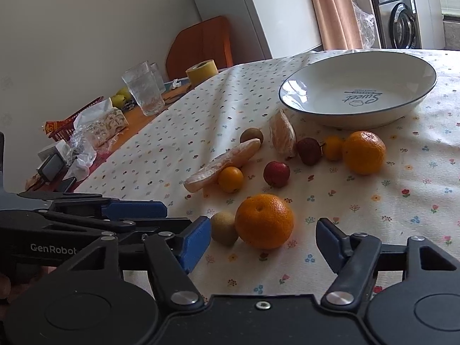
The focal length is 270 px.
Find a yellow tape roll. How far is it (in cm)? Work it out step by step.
Pixel: (202, 70)
Opposite edges: (188, 79), (215, 65)
Size in pixels = √((215 - 188)² + (79 - 65)²) = 30 px
Physical size ≈ 7.8 cm
Depth = focal length · physical size / size in pixels = 270 · 7.8 / 30 = 70.2 cm
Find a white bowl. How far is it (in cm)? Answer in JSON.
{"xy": [358, 91], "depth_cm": 34.5}
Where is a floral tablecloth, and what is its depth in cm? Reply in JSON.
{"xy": [450, 172], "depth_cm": 18.7}
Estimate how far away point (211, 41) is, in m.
1.193
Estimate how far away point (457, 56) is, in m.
0.365
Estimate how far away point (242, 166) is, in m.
0.294
